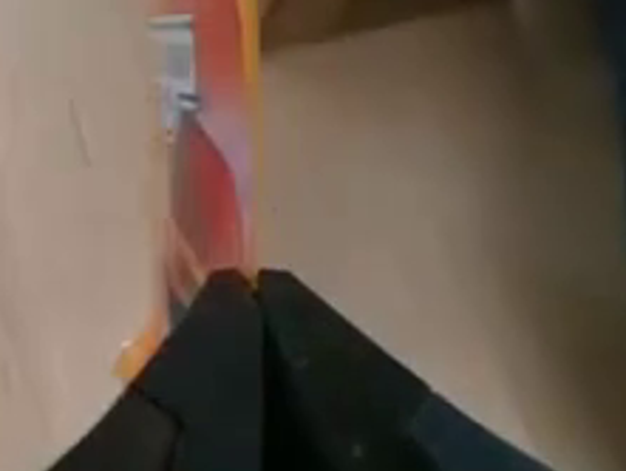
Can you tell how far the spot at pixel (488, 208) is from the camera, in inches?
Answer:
That's 9.0 in.
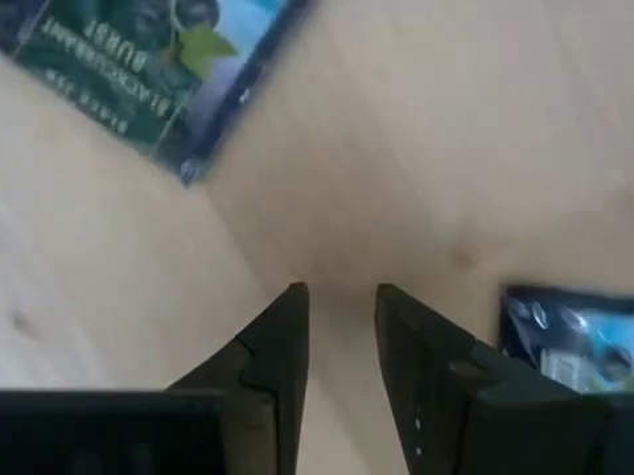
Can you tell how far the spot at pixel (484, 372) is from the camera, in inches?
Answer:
That's 2.5 in.
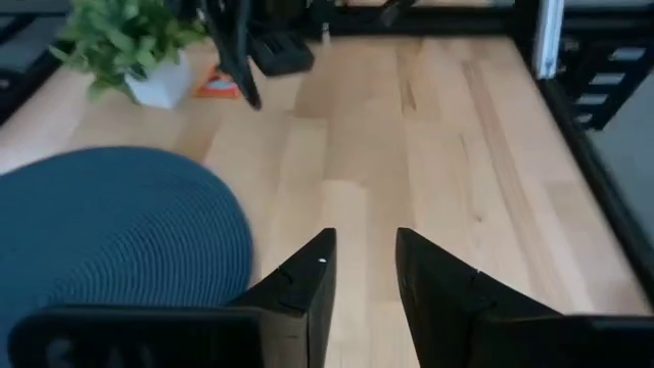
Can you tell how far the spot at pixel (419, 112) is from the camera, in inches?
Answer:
That's 17.0 in.
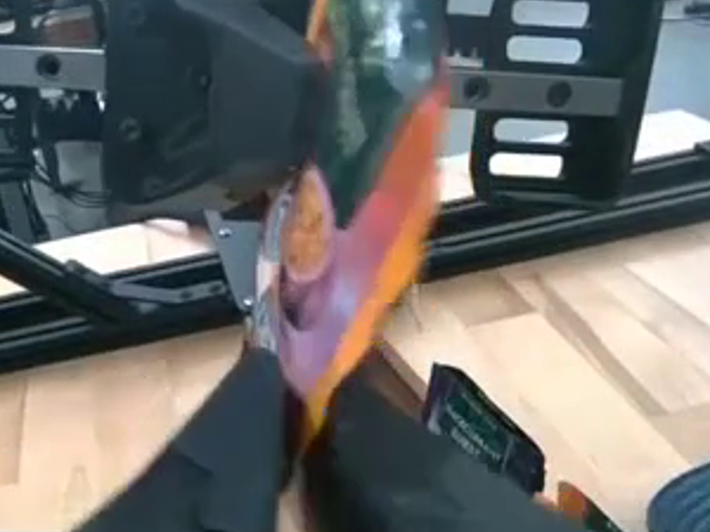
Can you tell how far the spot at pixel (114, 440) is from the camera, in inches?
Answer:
That's 17.0 in.
